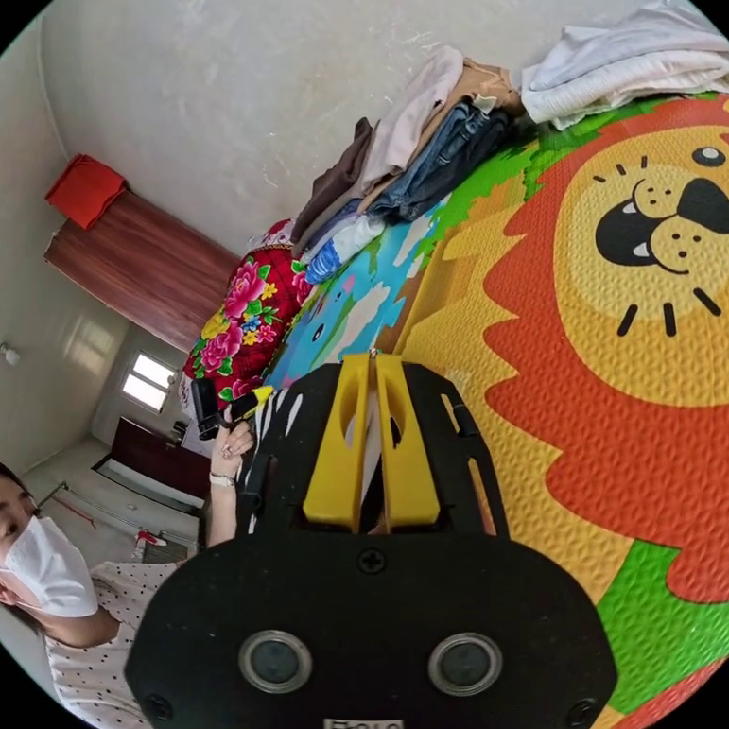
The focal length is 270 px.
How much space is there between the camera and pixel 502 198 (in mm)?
270

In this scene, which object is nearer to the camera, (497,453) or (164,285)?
(497,453)

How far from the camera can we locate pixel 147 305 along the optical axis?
142.5cm

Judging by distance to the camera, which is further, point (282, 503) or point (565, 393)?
point (565, 393)

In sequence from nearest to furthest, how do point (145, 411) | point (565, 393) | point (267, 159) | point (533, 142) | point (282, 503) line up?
point (282, 503) < point (565, 393) < point (533, 142) < point (267, 159) < point (145, 411)

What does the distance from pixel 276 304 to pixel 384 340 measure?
82.3 centimetres

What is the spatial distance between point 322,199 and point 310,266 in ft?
0.905

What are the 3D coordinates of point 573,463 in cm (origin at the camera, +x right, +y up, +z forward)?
(10.6, -5.1, 10.5)

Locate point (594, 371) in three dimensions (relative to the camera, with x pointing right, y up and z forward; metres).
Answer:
(0.128, -0.005, 0.116)

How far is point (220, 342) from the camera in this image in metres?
1.100

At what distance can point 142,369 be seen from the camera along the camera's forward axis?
398.6cm

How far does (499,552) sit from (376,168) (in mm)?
581

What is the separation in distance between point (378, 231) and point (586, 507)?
706 mm

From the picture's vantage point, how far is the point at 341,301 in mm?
646

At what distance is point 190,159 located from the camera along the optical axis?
0.944 metres

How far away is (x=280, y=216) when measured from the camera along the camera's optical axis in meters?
1.229

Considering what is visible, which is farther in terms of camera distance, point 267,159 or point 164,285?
point 164,285

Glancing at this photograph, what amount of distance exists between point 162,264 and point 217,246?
42.2cm

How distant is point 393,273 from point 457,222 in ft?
0.473

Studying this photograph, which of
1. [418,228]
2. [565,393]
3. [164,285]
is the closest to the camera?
[565,393]

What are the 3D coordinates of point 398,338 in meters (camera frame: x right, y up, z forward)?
(0.042, 0.033, 0.327)

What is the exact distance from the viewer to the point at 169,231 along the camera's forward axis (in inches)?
57.35

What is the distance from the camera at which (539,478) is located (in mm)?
118
